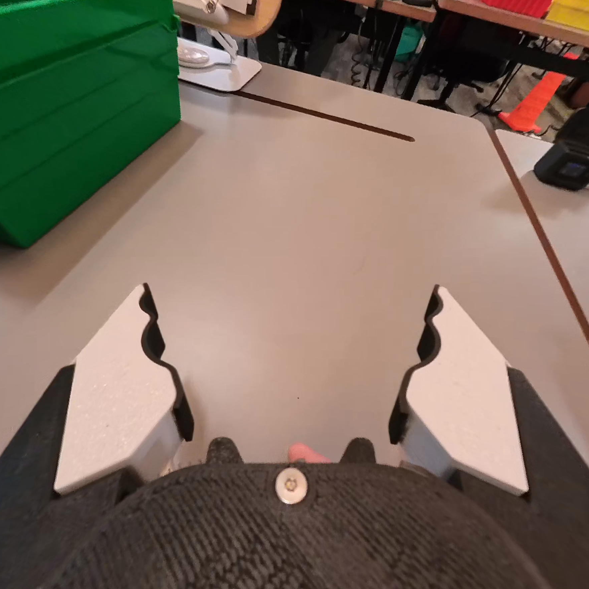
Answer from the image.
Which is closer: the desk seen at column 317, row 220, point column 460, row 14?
desk seen at column 317, row 220
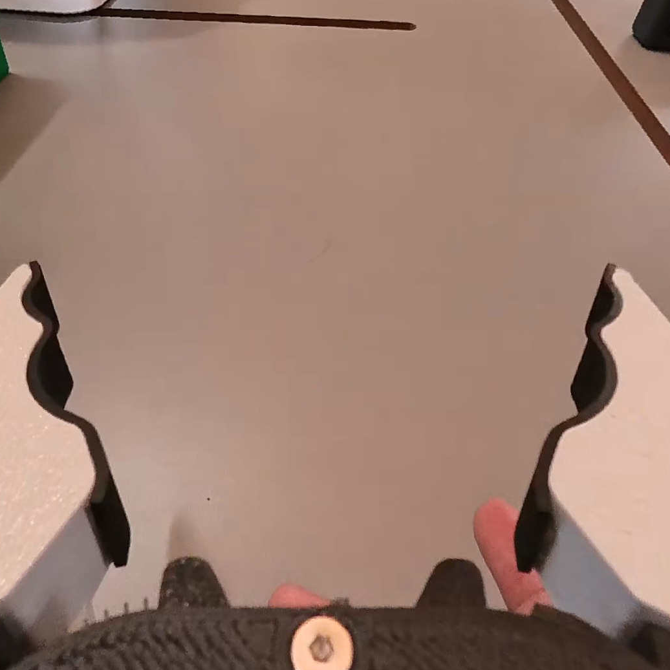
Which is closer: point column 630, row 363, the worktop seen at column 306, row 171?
point column 630, row 363
